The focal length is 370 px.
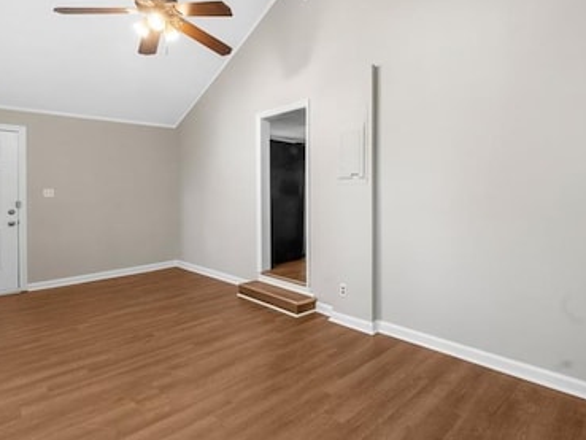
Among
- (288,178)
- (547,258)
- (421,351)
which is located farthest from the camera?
(288,178)

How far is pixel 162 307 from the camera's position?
4.24 m

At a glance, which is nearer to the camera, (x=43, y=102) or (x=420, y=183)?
(x=420, y=183)

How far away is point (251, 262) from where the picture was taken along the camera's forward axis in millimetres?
4821

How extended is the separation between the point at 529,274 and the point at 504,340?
1.69 ft

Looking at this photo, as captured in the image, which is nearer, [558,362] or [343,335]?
[558,362]

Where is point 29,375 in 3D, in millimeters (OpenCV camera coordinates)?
(-1749, 1038, 2848)

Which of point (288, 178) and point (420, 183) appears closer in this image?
point (420, 183)

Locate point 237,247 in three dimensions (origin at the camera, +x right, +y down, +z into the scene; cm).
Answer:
(-67, 33, 502)

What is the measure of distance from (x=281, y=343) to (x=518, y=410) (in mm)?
1736

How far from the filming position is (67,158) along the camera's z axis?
17.4 feet

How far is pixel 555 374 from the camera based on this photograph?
2.25 metres

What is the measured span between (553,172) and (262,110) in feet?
10.5

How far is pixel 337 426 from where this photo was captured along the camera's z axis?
206 centimetres

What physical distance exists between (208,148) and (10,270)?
2.77 m

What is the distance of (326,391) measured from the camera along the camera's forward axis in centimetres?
240

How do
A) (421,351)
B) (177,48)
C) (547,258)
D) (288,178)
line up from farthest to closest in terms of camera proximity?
(288,178), (177,48), (421,351), (547,258)

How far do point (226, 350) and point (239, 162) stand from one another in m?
2.52

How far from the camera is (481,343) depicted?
259cm

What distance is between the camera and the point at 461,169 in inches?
102

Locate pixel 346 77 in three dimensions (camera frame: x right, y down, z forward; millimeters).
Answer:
(528, -1343, 3331)

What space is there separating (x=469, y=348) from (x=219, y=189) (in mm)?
3746

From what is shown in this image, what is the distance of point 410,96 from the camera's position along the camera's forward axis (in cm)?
286
